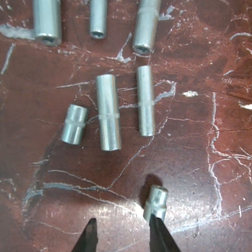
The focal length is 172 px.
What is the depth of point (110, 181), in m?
0.131
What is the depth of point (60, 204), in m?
0.130
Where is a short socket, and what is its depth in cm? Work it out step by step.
Location: (155, 202)
Endpoints: (145, 201), (166, 206)
Apparent size = √((166 − 145)² + (206 − 201)²) = 22 px
Real size ≈ 1.6 cm
Distance from the camera = focal length × real size ÷ apparent size = 172 × 1.6 ÷ 22 = 12.5 cm
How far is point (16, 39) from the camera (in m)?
0.120
